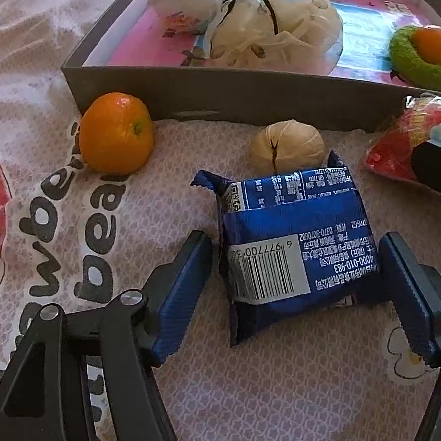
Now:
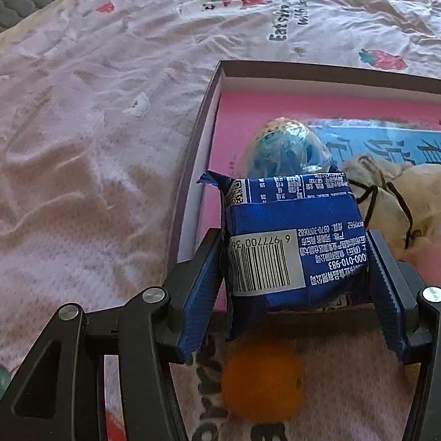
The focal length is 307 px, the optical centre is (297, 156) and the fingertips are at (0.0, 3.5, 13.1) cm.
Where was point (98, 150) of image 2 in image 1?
[61, 11]
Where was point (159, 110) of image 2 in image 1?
out of view
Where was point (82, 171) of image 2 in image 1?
[45, 25]
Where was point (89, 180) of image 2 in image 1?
[49, 29]
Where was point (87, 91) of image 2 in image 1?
out of view
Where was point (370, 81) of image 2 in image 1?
out of view
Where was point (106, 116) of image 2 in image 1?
out of view
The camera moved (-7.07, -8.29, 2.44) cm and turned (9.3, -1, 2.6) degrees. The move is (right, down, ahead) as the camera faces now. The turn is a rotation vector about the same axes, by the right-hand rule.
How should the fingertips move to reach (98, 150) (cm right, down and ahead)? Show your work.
Match in image 1: (61, 11)
Lens distortion: too large to triangulate
Depth ~ 19.3 cm
Right of the camera ~ -14.8 cm
Down from the camera ~ -0.5 cm
From the fingertips = (right, down, depth) - fingertips = (-14.8, -0.5, 19.3) - (0.0, 3.5, 13.1) = (-14.8, -4.0, 6.2) cm
Between the fingers? no
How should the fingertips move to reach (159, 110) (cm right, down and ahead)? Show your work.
Match in image 1: out of view, so can't triangulate
Depth ~ 24.3 cm
Right of the camera ~ -11.9 cm
Down from the camera ~ -4.0 cm
From the fingertips = (right, down, depth) - fingertips = (-11.9, -4.0, 24.3) - (0.0, 3.5, 13.1) = (-11.9, -7.5, 11.2) cm
Between the fingers? no
